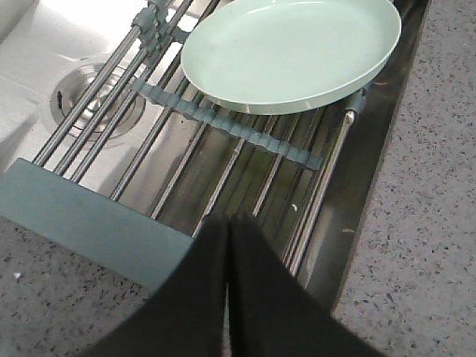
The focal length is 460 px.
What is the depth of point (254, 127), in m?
0.407
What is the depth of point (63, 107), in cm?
55.0
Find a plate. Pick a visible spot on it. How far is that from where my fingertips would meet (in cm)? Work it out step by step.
Where the fingertips would meet: at (231, 247), depth: about 12.0 cm
Plate: at (293, 48), depth: about 41.3 cm
Forward = object depth - fingertip depth = 41.3 - 12.0 = 29.3 cm
Right of the fingertips: about 5.5 cm
Down from the fingertips: about -10.5 cm
Straight-line distance = sqrt(forward^2 + right^2 + down^2) = sqrt(29.3^2 + 5.5^2 + (-10.5)^2) = 31.6 cm
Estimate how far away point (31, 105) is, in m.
0.546
